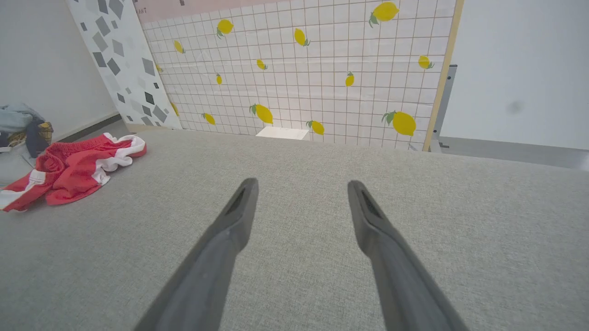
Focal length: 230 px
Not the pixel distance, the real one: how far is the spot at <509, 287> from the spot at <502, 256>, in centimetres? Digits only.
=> 3.2
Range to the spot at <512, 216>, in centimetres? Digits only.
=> 24.7
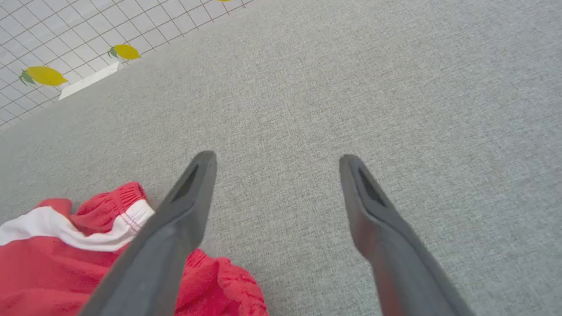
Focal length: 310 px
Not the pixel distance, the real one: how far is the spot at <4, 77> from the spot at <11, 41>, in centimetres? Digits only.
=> 13.9
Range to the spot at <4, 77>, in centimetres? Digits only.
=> 84.7
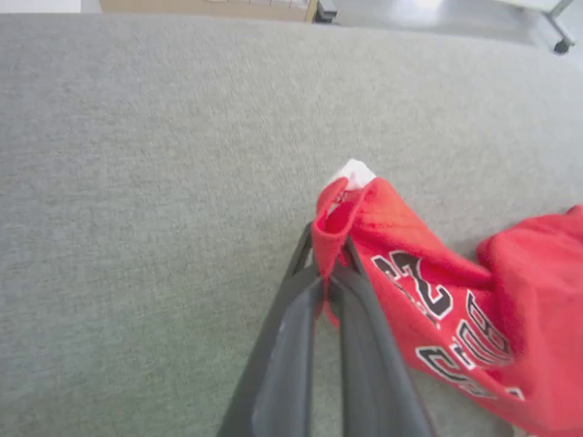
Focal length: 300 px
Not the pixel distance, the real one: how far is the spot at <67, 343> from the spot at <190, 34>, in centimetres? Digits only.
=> 20.4
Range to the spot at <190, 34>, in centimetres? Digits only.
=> 21.2
